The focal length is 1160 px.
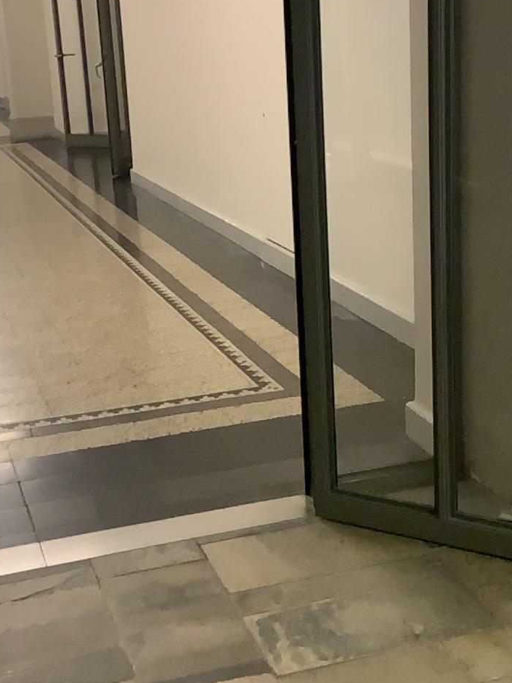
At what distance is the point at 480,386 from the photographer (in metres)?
3.38

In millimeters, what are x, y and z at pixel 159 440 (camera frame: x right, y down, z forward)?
(-341, 350, 4102)

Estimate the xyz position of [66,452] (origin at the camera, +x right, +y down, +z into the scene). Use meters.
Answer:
(-0.66, 0.38, 4.04)

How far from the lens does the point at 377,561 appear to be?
3.16 metres

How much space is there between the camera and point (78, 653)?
276 centimetres

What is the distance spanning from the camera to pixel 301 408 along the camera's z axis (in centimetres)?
333

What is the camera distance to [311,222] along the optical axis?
318 centimetres

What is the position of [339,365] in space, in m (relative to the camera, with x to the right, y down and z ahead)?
(0.26, 0.07, 3.68)

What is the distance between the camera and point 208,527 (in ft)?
11.1

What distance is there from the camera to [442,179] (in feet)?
9.86

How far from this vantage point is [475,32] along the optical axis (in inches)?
121

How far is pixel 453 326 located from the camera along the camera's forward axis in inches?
131
